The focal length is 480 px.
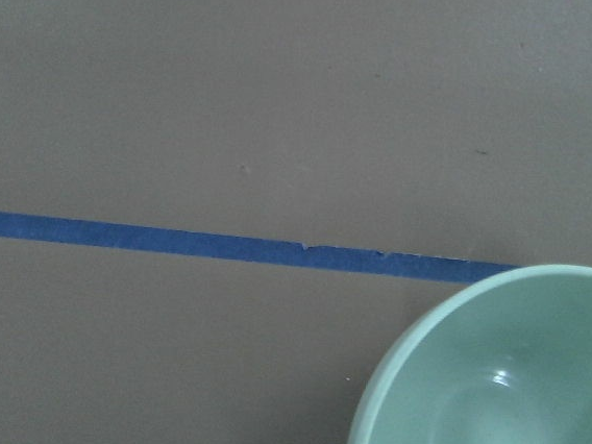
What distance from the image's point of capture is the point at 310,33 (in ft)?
0.702

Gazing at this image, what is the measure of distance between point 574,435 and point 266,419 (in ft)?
0.396

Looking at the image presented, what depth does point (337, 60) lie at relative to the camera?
0.697 ft

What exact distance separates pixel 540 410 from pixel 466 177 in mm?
98

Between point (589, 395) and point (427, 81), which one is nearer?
point (589, 395)

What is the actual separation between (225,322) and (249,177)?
6.0cm

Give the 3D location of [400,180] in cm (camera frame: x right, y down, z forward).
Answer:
(4.5, -1.8, 20.6)

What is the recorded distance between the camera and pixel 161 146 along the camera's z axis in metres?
0.205

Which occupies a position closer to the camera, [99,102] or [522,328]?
[522,328]

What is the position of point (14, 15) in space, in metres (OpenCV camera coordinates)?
(-0.122, -0.089, 0.211)

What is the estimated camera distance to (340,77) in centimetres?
21.2

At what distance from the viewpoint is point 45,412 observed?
19.0cm

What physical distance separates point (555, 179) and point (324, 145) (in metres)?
0.102

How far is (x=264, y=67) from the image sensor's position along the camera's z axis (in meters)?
0.211

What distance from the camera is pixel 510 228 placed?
8.05 inches

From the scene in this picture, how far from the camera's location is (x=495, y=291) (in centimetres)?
17.2

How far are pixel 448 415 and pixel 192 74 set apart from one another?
175 millimetres

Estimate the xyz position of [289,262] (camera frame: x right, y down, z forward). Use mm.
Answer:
(-3, 17, 200)

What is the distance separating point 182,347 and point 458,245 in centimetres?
12.0

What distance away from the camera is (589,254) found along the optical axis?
0.669ft
